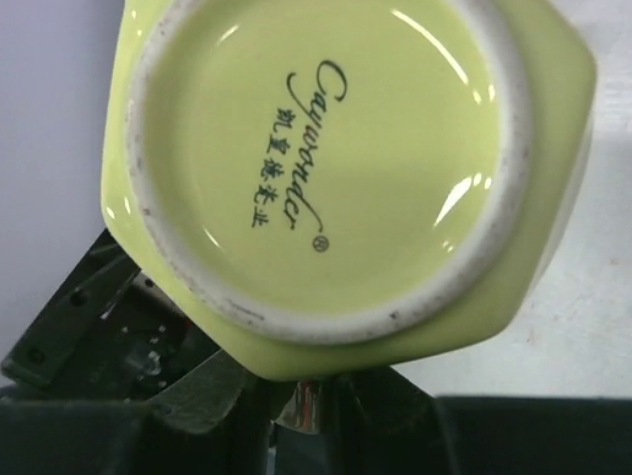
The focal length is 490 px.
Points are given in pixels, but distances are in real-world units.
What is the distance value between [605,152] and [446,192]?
28.4cm

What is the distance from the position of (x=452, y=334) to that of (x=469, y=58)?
0.04 metres

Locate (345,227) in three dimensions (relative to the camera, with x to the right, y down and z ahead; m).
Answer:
(0.005, -0.002, 0.081)

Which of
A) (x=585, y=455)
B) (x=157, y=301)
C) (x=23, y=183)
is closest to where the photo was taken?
(x=585, y=455)

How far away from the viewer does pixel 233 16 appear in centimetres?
7.7

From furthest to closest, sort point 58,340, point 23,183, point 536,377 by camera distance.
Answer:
point 23,183 → point 536,377 → point 58,340

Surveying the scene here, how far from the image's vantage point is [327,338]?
0.08 m

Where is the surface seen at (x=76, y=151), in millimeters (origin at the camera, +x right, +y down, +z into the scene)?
(-341, -122, 684)

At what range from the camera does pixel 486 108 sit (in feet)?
0.26

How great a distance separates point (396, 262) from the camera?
0.262 feet

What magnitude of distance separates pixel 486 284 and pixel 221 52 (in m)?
0.06

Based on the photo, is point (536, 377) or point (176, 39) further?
point (536, 377)

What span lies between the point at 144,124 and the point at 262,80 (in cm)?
2.0

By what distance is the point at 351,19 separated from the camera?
0.08 meters

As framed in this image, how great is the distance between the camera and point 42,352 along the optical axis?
22.7 cm

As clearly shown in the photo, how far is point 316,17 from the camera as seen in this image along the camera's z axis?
0.08 m

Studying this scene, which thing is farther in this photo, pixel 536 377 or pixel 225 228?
pixel 536 377

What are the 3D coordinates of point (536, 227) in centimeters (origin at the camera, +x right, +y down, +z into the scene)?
(3.7, -0.2, 8.2)

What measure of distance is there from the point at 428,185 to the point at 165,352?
0.24 m

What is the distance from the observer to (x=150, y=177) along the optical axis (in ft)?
0.26

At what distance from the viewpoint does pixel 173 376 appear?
283 mm
